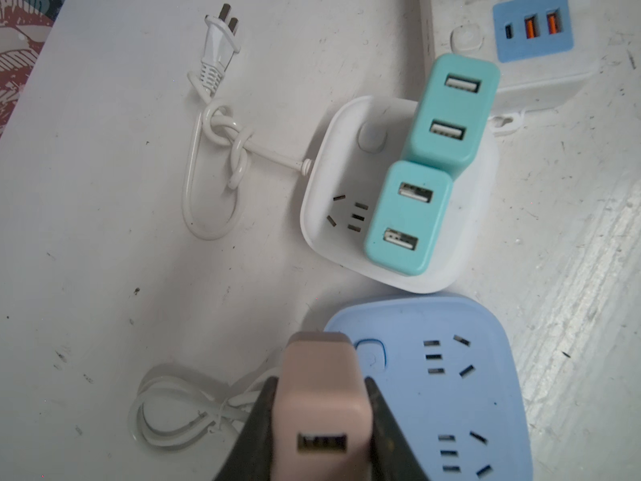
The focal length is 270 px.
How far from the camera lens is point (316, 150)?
19.7 cm

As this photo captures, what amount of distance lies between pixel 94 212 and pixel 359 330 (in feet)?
0.859

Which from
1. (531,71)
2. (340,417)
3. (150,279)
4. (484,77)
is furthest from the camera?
(150,279)

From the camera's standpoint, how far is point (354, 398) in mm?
69

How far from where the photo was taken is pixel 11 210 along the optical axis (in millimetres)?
280

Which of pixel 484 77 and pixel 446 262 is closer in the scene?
pixel 484 77

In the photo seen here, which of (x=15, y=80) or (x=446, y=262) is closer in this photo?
(x=446, y=262)

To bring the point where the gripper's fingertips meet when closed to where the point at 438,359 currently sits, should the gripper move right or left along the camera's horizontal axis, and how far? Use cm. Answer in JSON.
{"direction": "right", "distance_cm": 6.2}

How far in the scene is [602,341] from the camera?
146 mm

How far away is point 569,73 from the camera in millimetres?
135

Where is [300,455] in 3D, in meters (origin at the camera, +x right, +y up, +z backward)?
(-0.005, -0.050, -0.069)

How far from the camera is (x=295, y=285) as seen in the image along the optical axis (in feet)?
0.629

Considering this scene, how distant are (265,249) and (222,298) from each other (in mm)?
49

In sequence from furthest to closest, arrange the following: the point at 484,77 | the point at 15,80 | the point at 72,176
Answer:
the point at 15,80
the point at 72,176
the point at 484,77

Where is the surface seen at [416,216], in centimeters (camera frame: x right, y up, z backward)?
(3.7, 0.9, -10.4)

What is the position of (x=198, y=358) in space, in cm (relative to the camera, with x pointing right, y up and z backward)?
(-9.3, -8.3, -20.6)

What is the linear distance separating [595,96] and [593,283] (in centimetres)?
10.1

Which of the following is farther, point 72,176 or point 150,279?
point 72,176

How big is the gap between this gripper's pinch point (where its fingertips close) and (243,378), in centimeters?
12.1

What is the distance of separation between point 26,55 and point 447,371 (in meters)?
0.508

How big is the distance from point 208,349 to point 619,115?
11.67 inches

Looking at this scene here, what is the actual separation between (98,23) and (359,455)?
16.05 inches

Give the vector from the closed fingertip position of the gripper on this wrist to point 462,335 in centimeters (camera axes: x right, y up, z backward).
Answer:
(7.3, 0.4, -4.2)

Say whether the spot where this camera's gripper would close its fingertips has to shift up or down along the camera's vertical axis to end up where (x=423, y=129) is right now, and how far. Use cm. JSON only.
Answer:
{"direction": "up", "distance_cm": 8.9}

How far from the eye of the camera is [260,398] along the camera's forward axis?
0.082 m

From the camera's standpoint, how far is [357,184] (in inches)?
6.22

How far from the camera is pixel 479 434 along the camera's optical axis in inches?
5.22
